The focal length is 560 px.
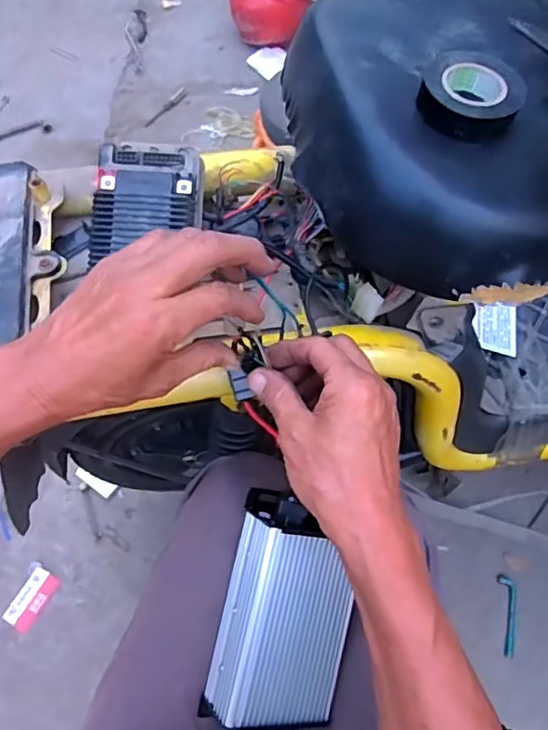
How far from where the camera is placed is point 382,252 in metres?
0.348

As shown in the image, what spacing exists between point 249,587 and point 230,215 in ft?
1.048

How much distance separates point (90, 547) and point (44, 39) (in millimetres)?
1388

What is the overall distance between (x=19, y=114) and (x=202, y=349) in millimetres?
1344

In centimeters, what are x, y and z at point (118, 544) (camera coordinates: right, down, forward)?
(-25.8, 29.8, 92.7)

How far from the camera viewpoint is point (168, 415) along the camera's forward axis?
0.702 m

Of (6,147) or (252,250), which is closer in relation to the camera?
(252,250)

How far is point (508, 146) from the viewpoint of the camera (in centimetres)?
33.6

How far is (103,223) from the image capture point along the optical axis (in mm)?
472

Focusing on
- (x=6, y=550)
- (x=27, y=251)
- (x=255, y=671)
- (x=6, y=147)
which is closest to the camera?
(x=255, y=671)

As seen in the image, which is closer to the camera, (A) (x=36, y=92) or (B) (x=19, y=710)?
(B) (x=19, y=710)

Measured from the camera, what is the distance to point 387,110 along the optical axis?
34.7cm

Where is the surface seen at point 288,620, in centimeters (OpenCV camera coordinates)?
(1.1, 19.8, 43.3)

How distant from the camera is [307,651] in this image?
438 mm

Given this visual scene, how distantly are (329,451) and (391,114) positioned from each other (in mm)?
210

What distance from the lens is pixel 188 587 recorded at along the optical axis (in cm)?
46.9

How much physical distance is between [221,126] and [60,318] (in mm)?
1223

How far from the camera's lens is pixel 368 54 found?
1.220 feet

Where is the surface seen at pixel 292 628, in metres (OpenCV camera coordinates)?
(0.014, 0.204, 0.434)

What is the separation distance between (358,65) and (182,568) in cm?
41.0

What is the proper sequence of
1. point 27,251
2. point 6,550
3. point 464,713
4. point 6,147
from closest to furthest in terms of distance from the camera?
point 464,713
point 27,251
point 6,550
point 6,147

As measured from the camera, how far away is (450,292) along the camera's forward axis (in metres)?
0.349

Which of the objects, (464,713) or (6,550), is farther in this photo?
(6,550)
